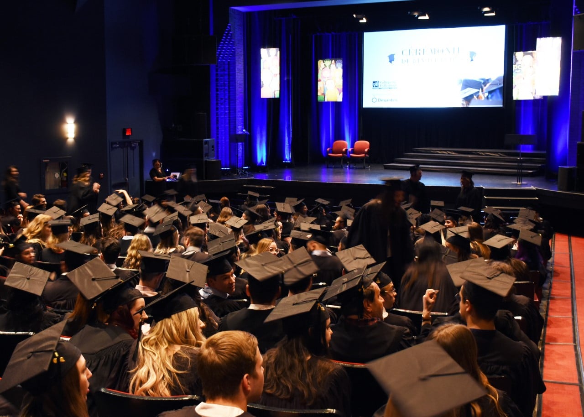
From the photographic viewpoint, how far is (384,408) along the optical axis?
2277mm

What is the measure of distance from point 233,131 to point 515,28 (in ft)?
27.8

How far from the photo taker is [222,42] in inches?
666

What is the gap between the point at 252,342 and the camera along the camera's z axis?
7.35 ft

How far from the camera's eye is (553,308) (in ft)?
24.4

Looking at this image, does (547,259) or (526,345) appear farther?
(547,259)

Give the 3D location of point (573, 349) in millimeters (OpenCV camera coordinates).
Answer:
(2706, 1356, 6004)

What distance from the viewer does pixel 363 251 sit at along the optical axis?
5348 mm

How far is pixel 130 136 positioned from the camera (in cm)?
1530

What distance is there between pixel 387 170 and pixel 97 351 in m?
15.2

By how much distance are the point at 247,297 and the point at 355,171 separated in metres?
12.7

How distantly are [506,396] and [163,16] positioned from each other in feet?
51.7

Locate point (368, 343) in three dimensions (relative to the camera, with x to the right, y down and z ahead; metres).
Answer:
(0.43, 0.75, 3.48)

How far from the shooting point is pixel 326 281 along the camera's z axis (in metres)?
5.87

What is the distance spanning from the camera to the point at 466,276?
3.58 m

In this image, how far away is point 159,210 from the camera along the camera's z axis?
26.9 feet

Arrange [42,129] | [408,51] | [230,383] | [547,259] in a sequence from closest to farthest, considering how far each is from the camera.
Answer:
1. [230,383]
2. [547,259]
3. [42,129]
4. [408,51]

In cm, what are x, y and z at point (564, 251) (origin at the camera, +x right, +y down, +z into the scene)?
(484, 77, 1111)

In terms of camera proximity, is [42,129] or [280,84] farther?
[280,84]

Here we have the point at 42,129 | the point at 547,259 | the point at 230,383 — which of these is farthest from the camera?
the point at 42,129

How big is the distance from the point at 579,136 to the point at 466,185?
466 cm

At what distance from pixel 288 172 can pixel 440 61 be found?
18.2 ft

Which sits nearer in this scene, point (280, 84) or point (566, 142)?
point (566, 142)
